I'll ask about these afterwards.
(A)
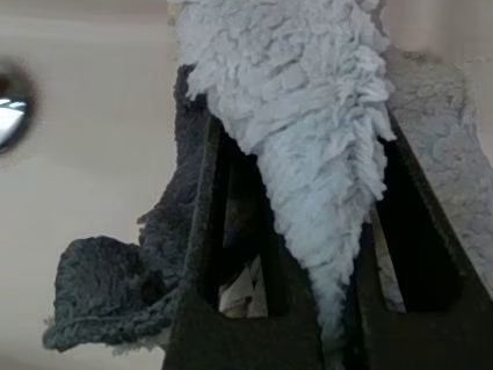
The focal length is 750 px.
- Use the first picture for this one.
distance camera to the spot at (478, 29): 40.9 centimetres.
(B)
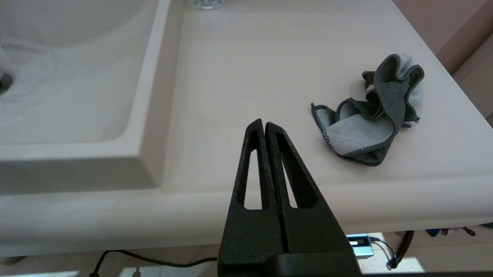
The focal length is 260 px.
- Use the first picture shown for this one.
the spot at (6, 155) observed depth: 52.9 centimetres.
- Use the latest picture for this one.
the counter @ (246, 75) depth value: 34.3 centimetres.
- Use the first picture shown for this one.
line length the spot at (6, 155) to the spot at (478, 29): 32.9 centimetres.
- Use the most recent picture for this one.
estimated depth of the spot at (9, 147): 19.6 centimetres.
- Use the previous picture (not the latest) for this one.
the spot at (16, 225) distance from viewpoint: 51.8 centimetres.
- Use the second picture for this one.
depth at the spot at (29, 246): 22.8 centimetres.
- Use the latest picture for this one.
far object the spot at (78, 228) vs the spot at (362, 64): The spot at (362, 64).
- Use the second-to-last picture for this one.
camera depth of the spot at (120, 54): 51.4 centimetres.
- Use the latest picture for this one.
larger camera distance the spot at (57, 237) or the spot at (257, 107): The spot at (257, 107).
